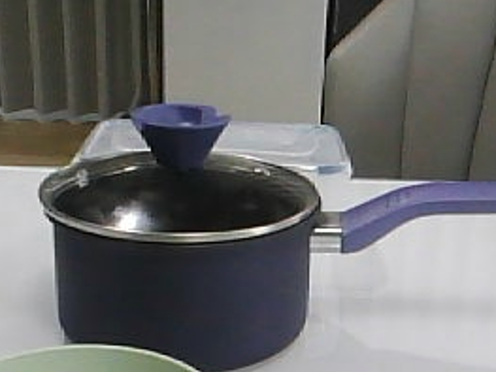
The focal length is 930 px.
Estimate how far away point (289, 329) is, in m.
0.571
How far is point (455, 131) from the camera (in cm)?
169.0
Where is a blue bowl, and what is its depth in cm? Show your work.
Pixel: (181, 133)
Edge pixels: (180, 104), (180, 169)
Apparent size = 169 - 104 = 65 px
Physical size ~ 4.0 cm
Depth = focal length * physical size / apparent size = 930 * 4.0 / 65 = 57.2 cm
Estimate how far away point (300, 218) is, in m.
0.545
